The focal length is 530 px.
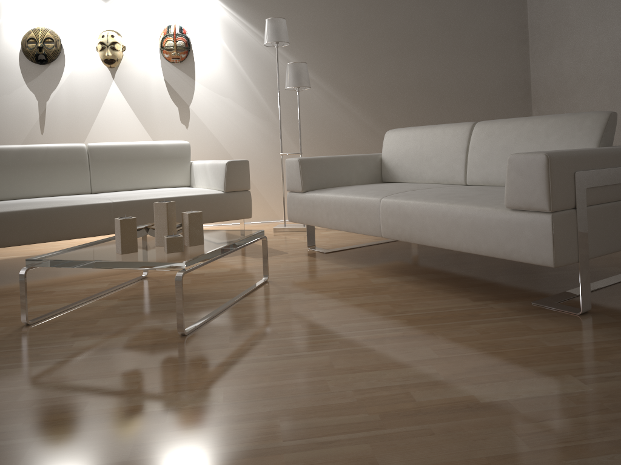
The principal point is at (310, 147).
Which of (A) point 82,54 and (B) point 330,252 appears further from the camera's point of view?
(A) point 82,54

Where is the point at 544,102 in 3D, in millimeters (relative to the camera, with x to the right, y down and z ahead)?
(2134, -417, 4847)

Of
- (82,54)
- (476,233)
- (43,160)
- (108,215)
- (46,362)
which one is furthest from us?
(82,54)

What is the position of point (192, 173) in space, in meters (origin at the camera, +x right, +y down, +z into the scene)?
(-0.87, 0.19, 3.91)

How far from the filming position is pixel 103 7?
452 cm

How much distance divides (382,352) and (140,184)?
2.57 meters

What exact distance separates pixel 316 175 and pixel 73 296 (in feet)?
4.71

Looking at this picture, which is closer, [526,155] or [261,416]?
[261,416]

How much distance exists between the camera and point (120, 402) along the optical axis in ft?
4.44

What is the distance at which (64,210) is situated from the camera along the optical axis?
2.90 m

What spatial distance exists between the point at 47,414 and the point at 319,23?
3962mm

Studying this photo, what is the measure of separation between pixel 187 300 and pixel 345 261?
3.13 ft

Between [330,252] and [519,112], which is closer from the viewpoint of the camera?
[330,252]

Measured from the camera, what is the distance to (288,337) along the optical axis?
1770 millimetres

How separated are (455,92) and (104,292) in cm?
359

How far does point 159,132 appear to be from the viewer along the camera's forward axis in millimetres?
4570

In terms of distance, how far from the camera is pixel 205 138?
15.2ft

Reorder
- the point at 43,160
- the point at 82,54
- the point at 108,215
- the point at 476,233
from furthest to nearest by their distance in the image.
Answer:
the point at 82,54
the point at 43,160
the point at 108,215
the point at 476,233

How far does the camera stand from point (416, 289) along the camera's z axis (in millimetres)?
2285

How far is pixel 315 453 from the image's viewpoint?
1.09 m

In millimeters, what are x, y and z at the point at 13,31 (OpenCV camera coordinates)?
(-2469, -970, 4417)

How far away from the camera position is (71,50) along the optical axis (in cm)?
448

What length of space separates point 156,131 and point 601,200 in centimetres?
356
